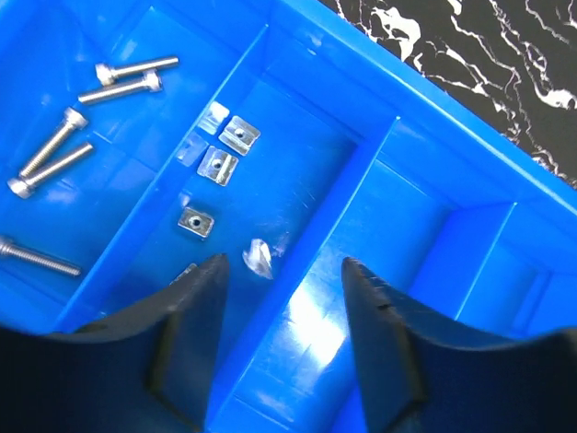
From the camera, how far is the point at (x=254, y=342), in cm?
17.7
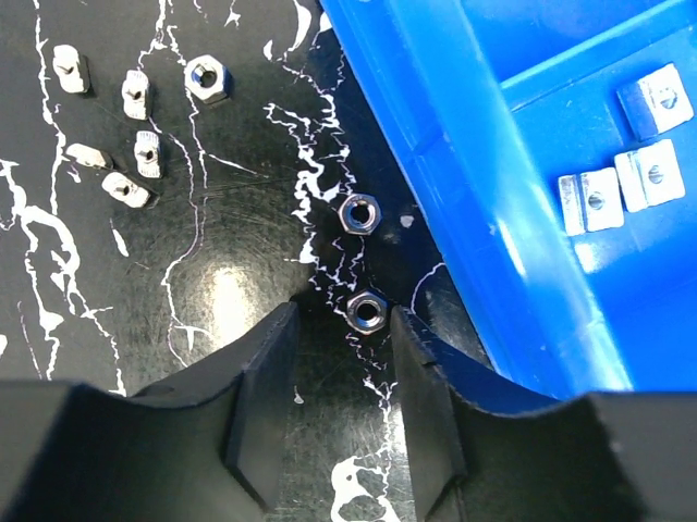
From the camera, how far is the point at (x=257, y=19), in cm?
14.4
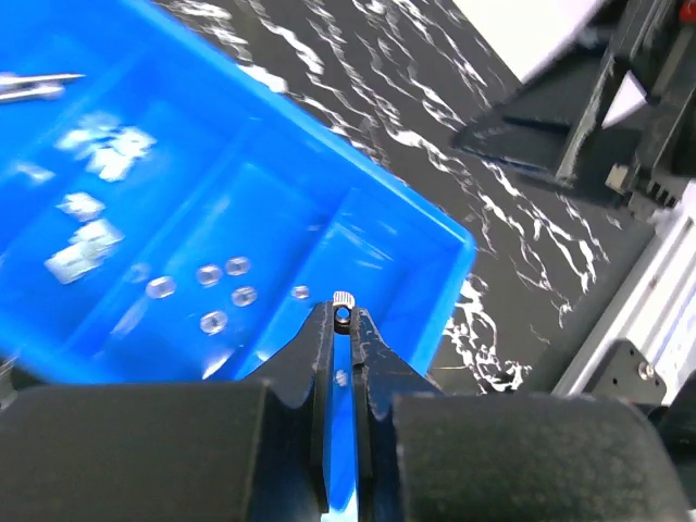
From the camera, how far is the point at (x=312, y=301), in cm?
32.0
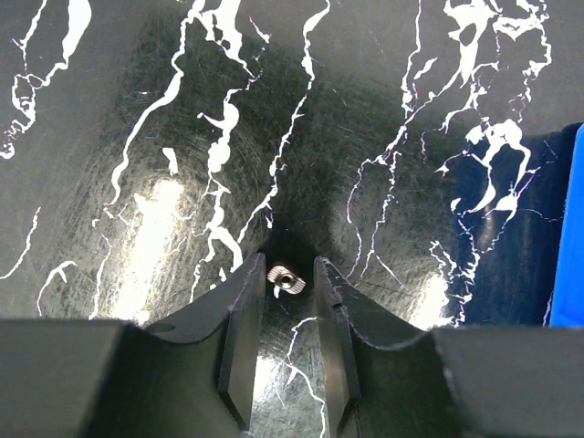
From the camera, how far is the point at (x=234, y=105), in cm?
14.4
